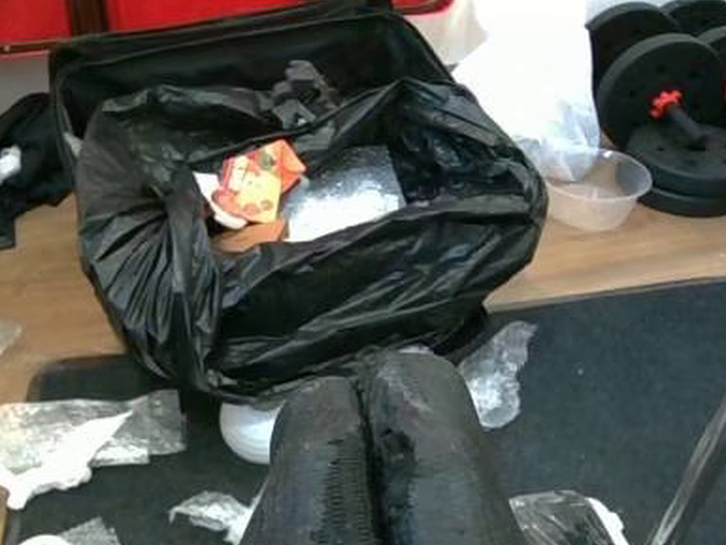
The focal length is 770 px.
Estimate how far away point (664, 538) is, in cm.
54.9
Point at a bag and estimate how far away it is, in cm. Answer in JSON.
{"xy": [231, 327], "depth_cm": 76.4}
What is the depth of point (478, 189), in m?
0.897
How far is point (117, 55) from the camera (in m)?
0.940
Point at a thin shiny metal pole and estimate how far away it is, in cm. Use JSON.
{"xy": [683, 506], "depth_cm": 53.3}
